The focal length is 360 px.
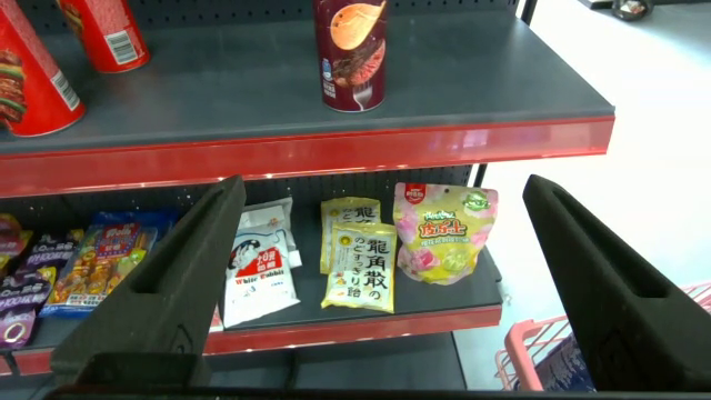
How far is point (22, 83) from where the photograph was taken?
13.29 inches

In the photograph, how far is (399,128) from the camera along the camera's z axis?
0.366m

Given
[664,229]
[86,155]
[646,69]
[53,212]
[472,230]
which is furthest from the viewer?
[646,69]

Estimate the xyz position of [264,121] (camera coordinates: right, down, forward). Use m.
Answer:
(-0.089, -0.081, 0.368)

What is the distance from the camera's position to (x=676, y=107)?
2018mm

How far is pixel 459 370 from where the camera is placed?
981 millimetres

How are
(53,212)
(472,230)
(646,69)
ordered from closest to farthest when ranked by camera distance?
(472,230)
(53,212)
(646,69)

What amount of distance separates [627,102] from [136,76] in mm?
2392

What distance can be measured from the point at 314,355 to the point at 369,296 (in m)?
0.440

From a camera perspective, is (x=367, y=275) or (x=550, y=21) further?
(x=550, y=21)

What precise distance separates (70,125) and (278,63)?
0.762 feet

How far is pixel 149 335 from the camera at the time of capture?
0.070 meters

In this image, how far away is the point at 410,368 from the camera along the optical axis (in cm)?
98.6

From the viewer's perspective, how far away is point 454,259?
2.229ft

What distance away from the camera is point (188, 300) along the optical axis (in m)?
0.085

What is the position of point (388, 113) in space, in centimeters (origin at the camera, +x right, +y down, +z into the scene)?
(3.3, -8.9, 37.1)

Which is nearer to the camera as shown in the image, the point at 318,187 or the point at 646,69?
the point at 318,187

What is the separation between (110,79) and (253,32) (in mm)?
204

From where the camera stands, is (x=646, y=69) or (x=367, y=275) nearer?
(x=367, y=275)

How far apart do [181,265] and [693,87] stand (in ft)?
9.637

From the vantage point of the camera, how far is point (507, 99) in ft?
1.301

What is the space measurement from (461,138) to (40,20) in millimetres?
632

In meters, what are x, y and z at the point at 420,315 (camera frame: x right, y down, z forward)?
(0.118, 0.203, 0.678)
